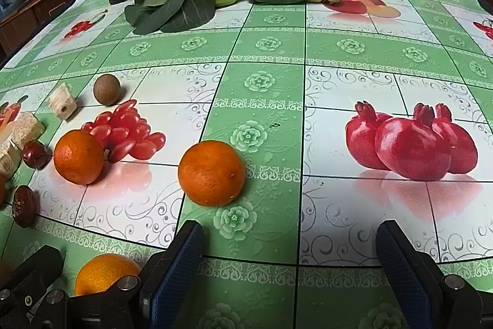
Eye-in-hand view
- Printed on a clear overhead transparency and flipped over, which side of the orange at 212,173 would the kiwi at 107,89 show up on, left or right?
- Right
- If I tell someone standing where the camera is to look right of the orange at 212,173 to find the kiwi, is that correct advice?
- No
- With y pointing up, when moving the mouse from the kiwi to the orange at 212,173, is the vertical offset positive or negative?
- Negative
